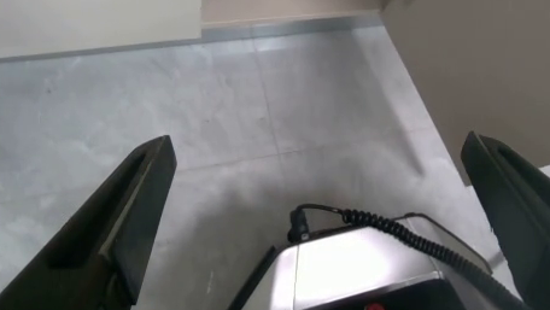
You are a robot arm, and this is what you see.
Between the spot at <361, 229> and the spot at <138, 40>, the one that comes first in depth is the spot at <361, 229>.
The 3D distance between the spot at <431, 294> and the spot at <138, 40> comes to 60.9 cm.
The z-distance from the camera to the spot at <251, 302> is 50.8 cm.
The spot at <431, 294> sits 54.7 cm from the camera.
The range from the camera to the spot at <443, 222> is 82.8 cm.
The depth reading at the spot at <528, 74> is 49.3 cm.
